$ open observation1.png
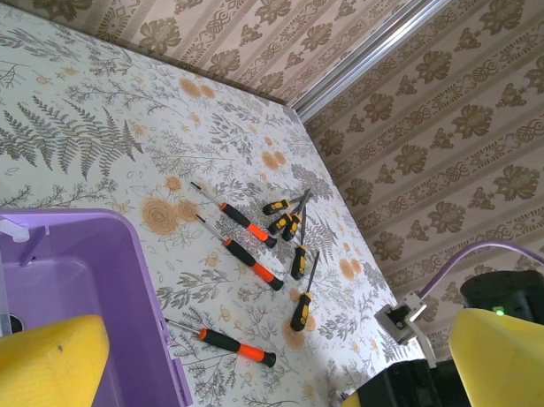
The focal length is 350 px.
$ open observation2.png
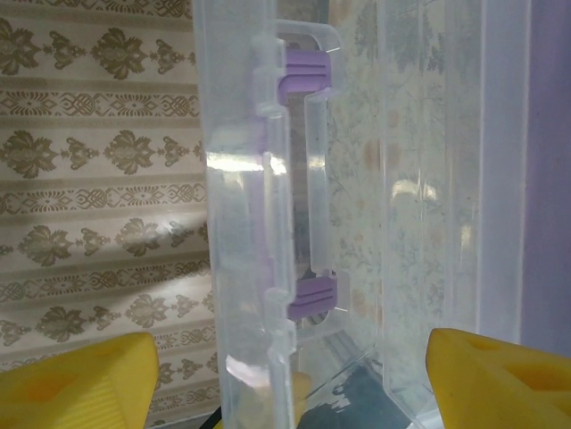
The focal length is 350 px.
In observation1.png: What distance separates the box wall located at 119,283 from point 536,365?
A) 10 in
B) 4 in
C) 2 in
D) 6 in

A)

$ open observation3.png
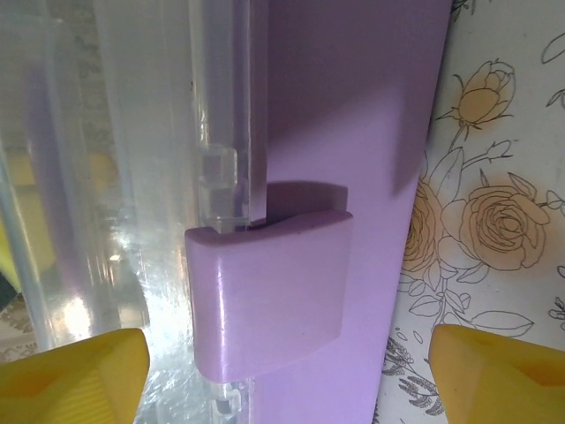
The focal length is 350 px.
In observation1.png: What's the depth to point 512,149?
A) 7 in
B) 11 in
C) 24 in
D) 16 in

C)

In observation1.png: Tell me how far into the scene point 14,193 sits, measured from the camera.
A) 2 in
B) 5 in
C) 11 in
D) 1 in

C)

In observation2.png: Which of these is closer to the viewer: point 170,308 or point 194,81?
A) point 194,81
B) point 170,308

A)

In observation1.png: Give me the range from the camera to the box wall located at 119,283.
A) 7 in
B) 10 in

B)

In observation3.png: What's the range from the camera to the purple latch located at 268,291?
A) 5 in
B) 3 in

B)

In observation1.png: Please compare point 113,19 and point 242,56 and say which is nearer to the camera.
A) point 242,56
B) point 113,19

B)

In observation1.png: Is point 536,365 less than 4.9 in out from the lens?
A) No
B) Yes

B)

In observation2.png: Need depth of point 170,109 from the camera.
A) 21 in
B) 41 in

A)

